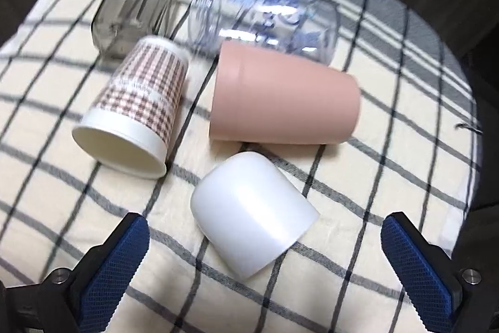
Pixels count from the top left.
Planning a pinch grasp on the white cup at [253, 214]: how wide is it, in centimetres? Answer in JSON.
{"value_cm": 6.1}
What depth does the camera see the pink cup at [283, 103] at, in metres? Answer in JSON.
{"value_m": 0.186}
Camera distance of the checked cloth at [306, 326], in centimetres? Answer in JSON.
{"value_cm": 18.7}
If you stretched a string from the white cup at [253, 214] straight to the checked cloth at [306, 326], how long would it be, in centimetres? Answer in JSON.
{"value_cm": 11.9}
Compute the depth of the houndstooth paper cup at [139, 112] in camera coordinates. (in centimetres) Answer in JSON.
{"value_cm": 16.8}
